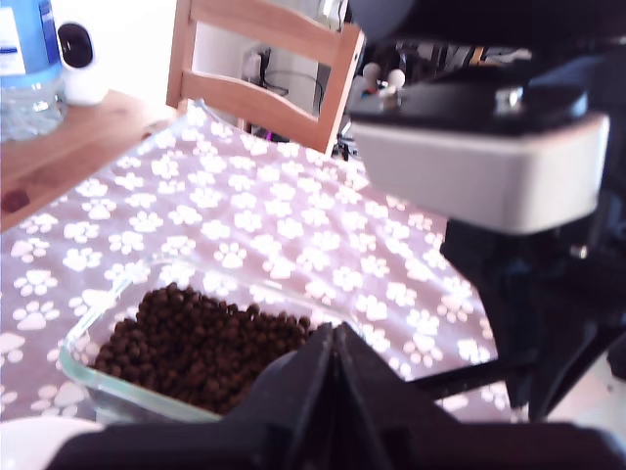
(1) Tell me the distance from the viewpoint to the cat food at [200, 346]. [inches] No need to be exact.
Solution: The cat food at [200, 346] sits about 13 inches away.
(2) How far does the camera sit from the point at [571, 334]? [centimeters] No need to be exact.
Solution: Close to 16 centimeters.
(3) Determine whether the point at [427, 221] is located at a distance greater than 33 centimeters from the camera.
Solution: yes
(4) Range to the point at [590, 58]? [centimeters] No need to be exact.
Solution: Looks like 13 centimeters.
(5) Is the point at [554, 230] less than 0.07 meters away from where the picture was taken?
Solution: no
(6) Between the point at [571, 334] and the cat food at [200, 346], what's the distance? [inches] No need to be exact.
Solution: Around 10 inches, point to point.
